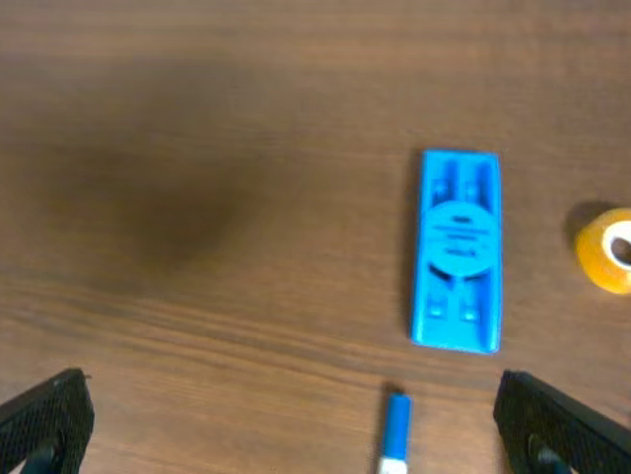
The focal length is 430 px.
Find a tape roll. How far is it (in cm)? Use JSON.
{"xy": [626, 244], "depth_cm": 30.2}
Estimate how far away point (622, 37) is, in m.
0.368
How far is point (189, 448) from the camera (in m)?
0.287
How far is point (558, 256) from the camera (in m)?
0.306
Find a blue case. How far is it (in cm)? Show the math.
Location: (456, 304)
Endpoints: (455, 349), (466, 152)
Size in the image = sqrt((466 - 455)^2 + (349 - 152)^2) = 197 px
Physical size: about 14.6 cm
Depth = focal length * physical size / size in the image = 430 * 14.6 / 197 = 31.9 cm
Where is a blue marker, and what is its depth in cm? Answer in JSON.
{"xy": [396, 436], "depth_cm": 26.2}
